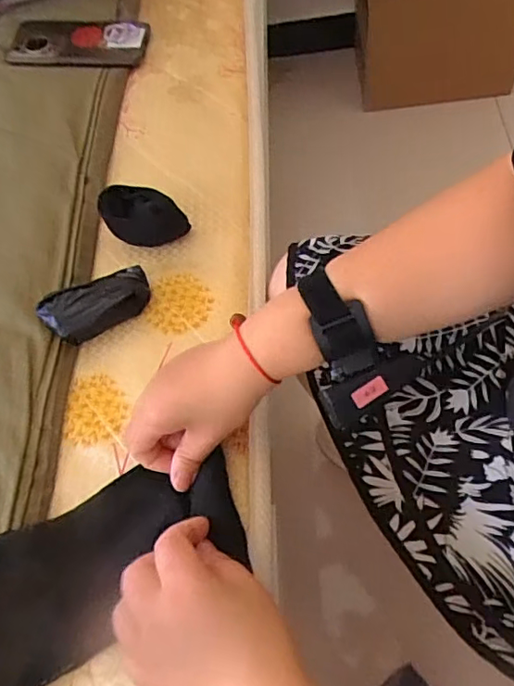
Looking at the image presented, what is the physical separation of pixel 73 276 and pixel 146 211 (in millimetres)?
91

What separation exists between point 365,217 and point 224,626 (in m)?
1.069

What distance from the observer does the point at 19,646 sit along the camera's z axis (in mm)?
373

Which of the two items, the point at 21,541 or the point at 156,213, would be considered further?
the point at 156,213

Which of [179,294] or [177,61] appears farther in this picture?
[177,61]

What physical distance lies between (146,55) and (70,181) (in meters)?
0.202

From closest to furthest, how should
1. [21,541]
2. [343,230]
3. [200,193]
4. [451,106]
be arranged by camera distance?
[21,541], [200,193], [451,106], [343,230]

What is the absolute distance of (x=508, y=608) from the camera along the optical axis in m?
0.401

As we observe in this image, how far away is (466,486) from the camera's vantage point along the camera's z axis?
1.454ft

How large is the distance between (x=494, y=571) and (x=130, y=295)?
1.206ft

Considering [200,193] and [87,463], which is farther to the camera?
[200,193]

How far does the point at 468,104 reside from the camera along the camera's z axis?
3.559 feet

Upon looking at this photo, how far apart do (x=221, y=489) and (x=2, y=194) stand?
370 millimetres

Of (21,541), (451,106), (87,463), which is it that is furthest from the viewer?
(451,106)

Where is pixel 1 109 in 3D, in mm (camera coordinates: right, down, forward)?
(-278, -254, 608)

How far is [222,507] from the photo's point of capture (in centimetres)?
42.8

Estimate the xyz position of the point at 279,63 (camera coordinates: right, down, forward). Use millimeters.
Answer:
(47, -592, 1170)

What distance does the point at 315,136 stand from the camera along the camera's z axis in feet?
3.736

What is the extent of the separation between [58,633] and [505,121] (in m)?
1.154

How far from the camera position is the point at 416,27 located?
1.015 m

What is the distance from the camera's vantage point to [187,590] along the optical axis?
32.5 cm

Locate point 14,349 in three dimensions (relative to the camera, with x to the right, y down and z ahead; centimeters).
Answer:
(-20.7, 0.5, 48.2)

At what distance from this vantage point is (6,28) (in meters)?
0.688
